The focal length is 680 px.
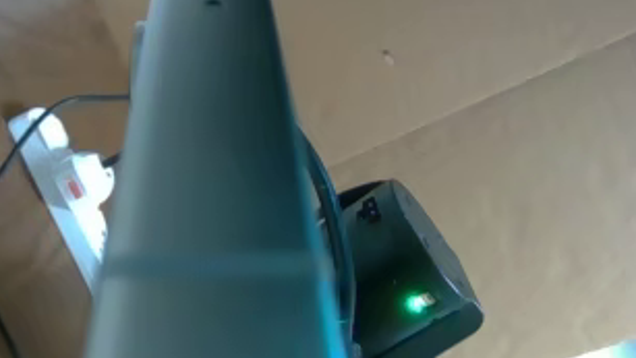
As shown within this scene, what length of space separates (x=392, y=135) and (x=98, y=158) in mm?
481

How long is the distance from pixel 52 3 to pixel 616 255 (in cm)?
84.0

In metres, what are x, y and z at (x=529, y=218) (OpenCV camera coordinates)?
(0.293, 0.057, 0.989)

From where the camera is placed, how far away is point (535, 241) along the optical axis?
99.2cm

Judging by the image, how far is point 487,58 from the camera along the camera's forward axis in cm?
96.7

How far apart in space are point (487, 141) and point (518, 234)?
140 mm

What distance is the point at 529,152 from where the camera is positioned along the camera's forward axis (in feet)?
3.207

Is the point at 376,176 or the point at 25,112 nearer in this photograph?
the point at 25,112

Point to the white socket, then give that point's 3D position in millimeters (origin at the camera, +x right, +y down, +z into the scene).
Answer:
(63,179), at (-236, 0, 599)

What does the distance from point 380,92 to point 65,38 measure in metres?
0.438

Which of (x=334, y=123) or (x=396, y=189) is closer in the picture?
(x=396, y=189)

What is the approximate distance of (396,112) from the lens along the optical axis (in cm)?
98.7

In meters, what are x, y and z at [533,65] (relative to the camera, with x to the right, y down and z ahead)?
(0.286, -0.152, 0.963)

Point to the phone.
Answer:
(210, 224)

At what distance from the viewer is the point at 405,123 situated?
3.240 feet

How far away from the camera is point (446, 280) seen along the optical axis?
0.265 m

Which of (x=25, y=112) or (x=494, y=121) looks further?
(x=494, y=121)

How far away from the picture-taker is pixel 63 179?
0.599 m

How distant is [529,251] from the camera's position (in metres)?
0.995
